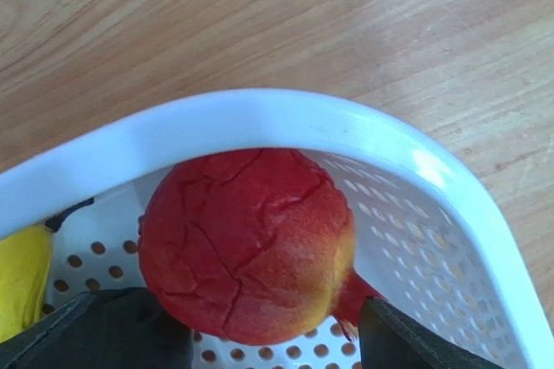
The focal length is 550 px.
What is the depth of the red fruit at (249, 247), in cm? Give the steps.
True size ≈ 6.4 cm
Edge pixels: (141, 270), (353, 226)
Apparent size = √((353 - 141)² + (270 - 226)²) = 217 px
Depth = focal length × true size / apparent size = 550 × 6.4 / 217 = 16.2 cm
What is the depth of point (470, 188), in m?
0.125
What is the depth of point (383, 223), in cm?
17.5
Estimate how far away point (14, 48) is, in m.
0.184
